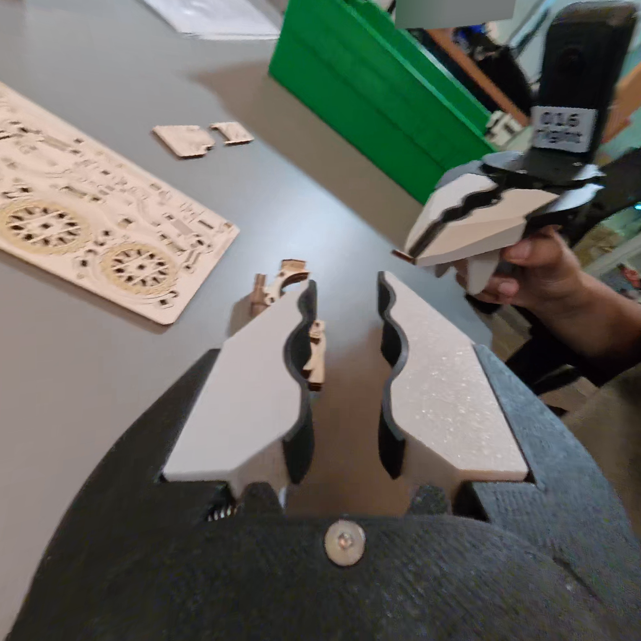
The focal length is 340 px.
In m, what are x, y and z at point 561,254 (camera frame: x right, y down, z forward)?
(0.172, -0.048, 0.222)

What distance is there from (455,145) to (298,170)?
19.0cm

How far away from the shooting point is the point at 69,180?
0.613 feet

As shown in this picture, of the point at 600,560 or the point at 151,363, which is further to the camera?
the point at 151,363

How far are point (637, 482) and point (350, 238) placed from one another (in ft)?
0.874

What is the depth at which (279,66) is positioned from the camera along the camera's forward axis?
380 millimetres

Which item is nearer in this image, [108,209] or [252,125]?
[108,209]

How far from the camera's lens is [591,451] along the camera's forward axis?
227mm

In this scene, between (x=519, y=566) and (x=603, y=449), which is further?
(x=603, y=449)

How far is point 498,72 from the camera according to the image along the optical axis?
4.121 ft

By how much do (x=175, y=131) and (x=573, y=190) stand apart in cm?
27.1

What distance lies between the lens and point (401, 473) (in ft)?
0.249

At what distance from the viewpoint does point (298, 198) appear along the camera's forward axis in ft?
0.952

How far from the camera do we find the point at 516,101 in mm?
1316

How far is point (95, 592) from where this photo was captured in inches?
2.07

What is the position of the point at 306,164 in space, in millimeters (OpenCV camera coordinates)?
(-10, -156, 329)

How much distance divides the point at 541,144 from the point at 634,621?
0.928 ft

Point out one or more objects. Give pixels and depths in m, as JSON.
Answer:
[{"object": "green bin", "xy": [362, 84], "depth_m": 0.359}]
